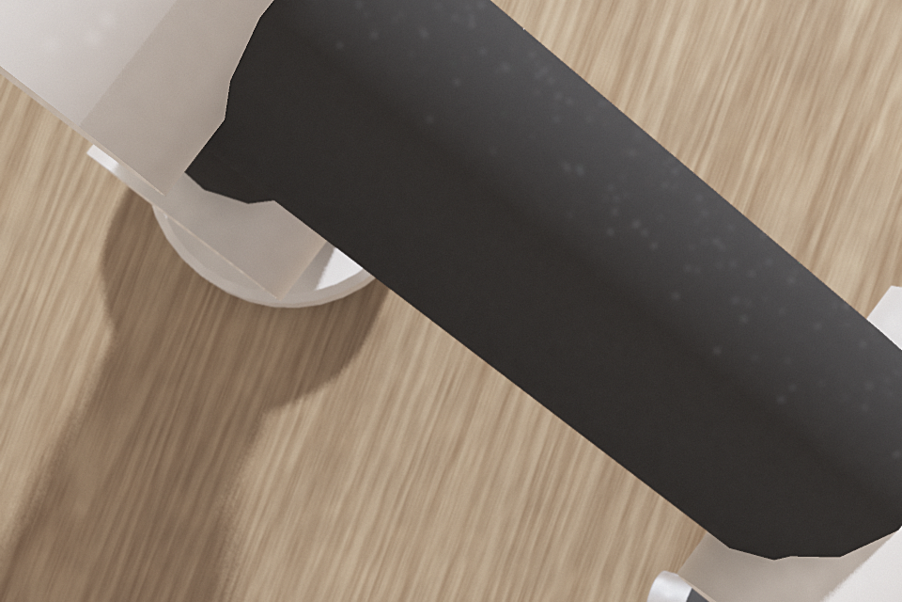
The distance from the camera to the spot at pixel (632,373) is 56.8 centimeters.
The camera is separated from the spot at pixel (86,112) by 49.4 centimeters.
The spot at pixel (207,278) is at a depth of 99.5 centimeters.
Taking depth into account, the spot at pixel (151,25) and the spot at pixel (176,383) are 54.0 centimeters apart.
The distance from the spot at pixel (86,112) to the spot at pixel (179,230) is 50.0 centimeters.
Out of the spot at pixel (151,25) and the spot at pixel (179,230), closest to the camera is the spot at pixel (151,25).
